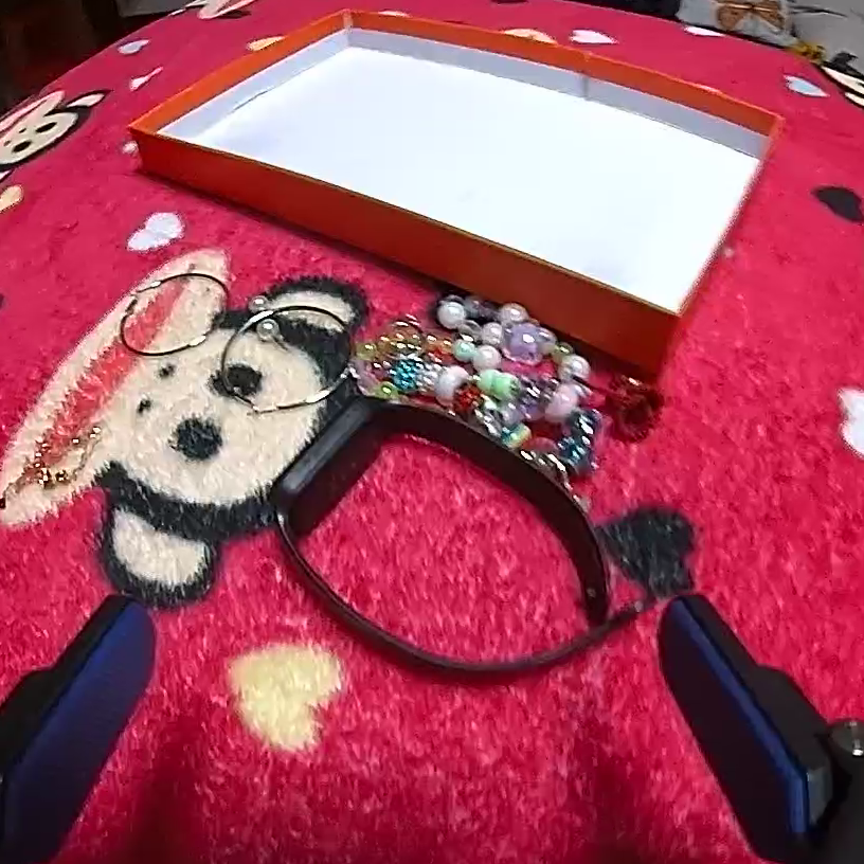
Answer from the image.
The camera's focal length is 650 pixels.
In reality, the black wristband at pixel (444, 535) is 9.3 centimetres wide.
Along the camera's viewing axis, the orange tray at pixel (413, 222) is 23.1 centimetres out.
